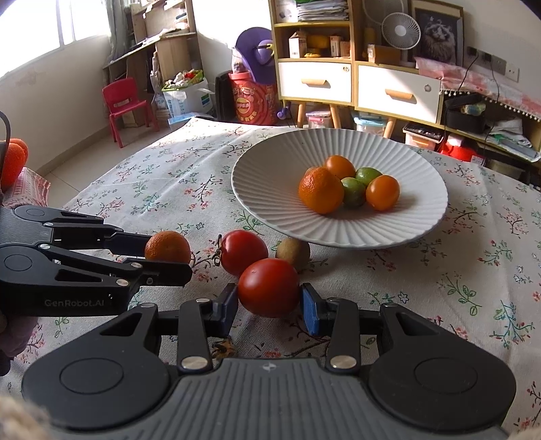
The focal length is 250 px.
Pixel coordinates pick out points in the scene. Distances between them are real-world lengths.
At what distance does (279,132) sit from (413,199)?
27.1 cm

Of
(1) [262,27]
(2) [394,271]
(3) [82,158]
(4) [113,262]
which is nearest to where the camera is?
(4) [113,262]

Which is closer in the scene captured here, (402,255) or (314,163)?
(402,255)

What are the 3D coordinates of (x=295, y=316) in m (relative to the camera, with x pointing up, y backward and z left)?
(-0.064, -0.158, -0.017)

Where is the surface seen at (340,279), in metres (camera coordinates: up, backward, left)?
(-0.043, -0.175, -0.051)

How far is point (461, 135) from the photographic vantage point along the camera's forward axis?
800 millimetres

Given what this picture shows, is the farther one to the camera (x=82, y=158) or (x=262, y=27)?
(x=82, y=158)

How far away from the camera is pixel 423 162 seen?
0.232 meters

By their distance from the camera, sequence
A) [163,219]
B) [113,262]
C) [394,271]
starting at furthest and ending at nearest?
[163,219] > [394,271] > [113,262]

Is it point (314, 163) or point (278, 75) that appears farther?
point (278, 75)

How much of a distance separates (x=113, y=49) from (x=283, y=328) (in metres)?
2.623

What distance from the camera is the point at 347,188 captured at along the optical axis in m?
0.224

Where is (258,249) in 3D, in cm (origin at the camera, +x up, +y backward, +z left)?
(-2.1, -18.3, 0.8)

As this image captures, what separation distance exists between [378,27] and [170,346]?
4.282 feet

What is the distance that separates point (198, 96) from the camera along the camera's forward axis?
4.718 ft

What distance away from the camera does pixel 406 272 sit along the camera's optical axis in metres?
0.172

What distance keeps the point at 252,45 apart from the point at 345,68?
0.506 meters

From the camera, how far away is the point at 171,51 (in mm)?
1373

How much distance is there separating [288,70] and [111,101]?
1.426 metres

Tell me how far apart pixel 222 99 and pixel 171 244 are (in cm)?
134.4

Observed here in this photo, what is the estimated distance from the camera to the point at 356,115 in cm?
108.7

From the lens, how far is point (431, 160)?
30.0cm

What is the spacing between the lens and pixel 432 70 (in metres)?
0.711
